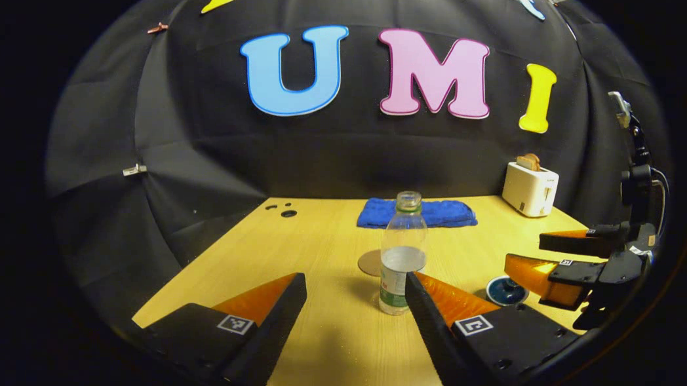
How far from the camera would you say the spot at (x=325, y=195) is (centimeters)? Approximately 68.8 cm.
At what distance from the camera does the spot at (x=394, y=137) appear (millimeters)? Approximately 566 mm.
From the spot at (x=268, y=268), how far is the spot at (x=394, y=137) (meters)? Approximately 0.500 m.
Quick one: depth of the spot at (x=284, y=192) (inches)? Approximately 27.5 in.
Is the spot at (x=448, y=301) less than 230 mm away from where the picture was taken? Yes.
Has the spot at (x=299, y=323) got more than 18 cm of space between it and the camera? Yes.
